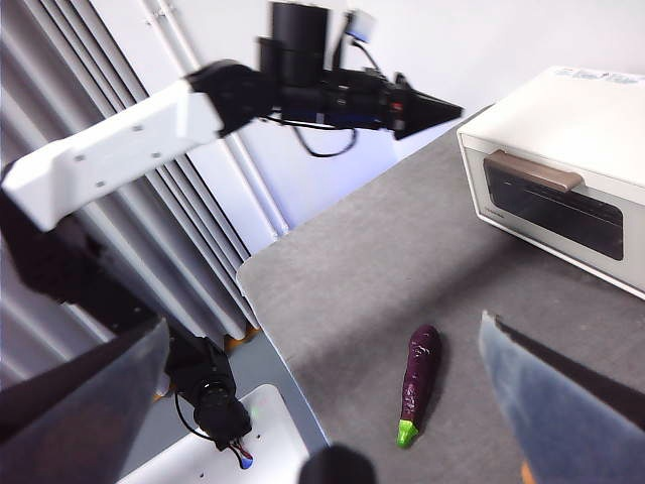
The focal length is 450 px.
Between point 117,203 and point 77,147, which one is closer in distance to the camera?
point 77,147

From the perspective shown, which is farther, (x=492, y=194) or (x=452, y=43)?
(x=452, y=43)

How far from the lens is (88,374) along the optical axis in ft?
0.269

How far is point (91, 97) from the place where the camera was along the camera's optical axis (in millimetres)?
1286

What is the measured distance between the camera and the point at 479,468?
79mm

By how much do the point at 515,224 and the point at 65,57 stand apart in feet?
3.966

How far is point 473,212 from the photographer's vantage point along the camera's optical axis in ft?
2.770

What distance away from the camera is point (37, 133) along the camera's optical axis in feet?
4.134

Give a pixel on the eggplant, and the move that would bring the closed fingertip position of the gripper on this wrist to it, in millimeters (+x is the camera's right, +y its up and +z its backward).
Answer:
[417, 381], offset (21, -8, 26)

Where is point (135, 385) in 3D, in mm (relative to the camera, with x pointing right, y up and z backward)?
(-41, -30, -96)

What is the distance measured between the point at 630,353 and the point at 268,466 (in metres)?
0.475

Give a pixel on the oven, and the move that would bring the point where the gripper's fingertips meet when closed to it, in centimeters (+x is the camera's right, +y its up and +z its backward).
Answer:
(563, 170), offset (28.1, 11.0, -41.7)

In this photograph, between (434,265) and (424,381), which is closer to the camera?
(424,381)

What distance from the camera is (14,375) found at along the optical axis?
1.564 metres

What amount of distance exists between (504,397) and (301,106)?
415 mm

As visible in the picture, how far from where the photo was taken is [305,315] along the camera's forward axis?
802 millimetres

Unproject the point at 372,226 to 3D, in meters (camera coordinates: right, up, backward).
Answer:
(0.085, 0.029, -0.925)

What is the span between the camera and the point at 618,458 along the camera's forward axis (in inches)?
2.09

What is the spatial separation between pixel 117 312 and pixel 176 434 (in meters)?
0.495
